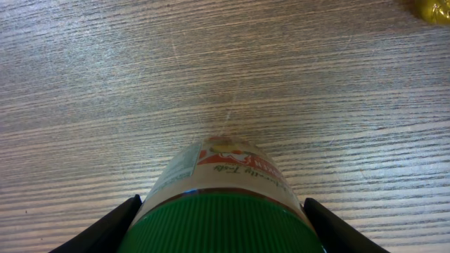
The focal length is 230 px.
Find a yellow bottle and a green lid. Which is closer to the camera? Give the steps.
Yellow bottle: at (436, 15), depth ≈ 11.3 cm
Green lid: at (207, 222), depth ≈ 5.9 cm
Depths: 5.9 < 11.3
Closer: green lid
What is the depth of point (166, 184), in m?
0.079
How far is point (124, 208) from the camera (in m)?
0.081
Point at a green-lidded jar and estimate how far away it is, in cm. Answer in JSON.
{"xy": [221, 207], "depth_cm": 6.3}
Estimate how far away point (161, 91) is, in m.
0.150
